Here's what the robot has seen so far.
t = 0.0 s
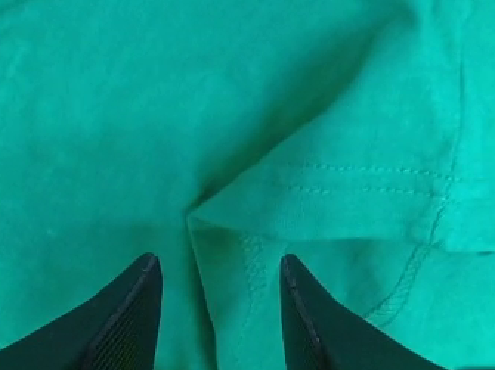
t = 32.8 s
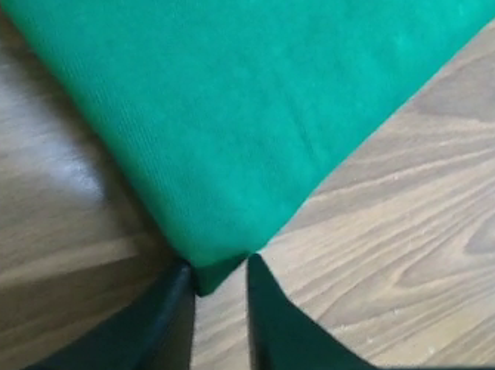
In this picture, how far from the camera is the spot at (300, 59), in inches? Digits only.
5.5
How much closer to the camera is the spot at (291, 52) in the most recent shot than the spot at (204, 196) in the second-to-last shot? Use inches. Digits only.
1.1
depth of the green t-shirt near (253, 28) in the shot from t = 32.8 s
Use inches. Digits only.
5.2
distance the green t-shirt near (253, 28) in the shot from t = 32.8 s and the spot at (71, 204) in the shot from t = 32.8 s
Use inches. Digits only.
2.2
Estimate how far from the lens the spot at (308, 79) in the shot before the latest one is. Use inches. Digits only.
6.3
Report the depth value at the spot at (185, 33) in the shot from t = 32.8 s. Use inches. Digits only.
4.8
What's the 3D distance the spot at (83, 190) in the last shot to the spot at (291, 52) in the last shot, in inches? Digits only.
2.3
